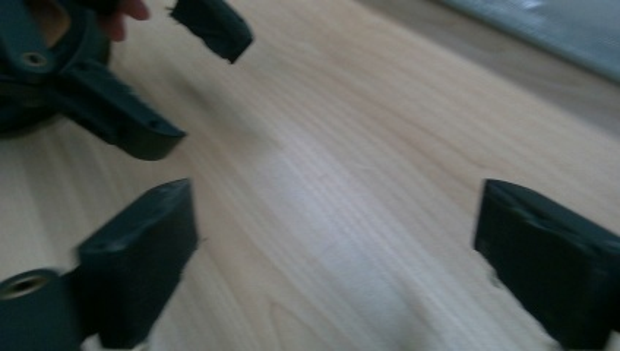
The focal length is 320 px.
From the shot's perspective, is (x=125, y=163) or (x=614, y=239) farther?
(x=125, y=163)

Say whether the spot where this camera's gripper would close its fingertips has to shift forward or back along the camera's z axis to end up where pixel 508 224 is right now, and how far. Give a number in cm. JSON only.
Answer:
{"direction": "back", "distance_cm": 3.5}

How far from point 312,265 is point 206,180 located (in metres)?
0.08

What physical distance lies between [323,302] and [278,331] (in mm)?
23

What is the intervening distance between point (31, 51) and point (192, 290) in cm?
10.9

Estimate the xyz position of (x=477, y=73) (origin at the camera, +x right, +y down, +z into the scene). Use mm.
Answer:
(111, -67, 209)

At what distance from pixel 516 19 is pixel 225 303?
26.7cm

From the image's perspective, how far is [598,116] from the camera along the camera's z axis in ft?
0.60

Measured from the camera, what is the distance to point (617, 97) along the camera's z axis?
0.19 metres

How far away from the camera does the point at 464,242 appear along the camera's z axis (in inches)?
5.85

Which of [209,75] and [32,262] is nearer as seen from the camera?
[32,262]

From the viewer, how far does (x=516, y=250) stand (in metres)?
0.07

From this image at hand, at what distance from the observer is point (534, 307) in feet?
0.23

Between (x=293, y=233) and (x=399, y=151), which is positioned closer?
(x=293, y=233)

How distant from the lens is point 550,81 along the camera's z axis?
7.89 inches

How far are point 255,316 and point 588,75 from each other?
24.5 centimetres

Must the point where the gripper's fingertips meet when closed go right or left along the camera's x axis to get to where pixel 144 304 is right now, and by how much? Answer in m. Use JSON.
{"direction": "left", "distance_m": 0.043}

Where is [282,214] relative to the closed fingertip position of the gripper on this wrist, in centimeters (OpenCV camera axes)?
(-2.2, 1.4, 5.1)

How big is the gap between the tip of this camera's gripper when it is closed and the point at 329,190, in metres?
0.06

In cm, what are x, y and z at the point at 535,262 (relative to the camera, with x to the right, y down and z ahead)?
(5.0, 1.9, 7.0)

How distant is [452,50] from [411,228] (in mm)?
143

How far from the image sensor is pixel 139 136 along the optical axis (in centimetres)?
11.6

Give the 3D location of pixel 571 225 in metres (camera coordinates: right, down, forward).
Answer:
(0.053, 0.010, 0.064)

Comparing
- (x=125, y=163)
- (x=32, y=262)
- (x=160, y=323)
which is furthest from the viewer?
(x=125, y=163)

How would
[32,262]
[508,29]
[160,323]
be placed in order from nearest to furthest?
[160,323], [32,262], [508,29]

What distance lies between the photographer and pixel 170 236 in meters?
0.07

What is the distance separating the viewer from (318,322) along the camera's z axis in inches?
5.31
